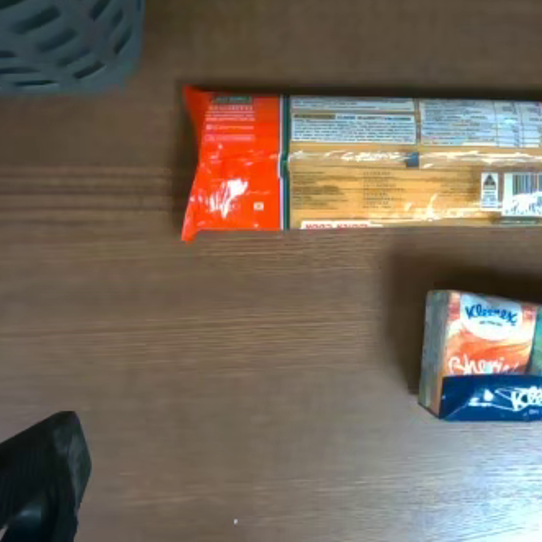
Q1. The gripper needs to line up with the multicoloured tissue pack at pixel (524,362); what side-to-side move does that take? I need it in centimetres. A rough figure will do.
A1. 9 right

Q2. how far forward along the gripper's axis is the multicoloured tissue pack at pixel (524,362) relative to the finger tips
I need it in centimetres. A rough figure will do. Number only.
A2. 17

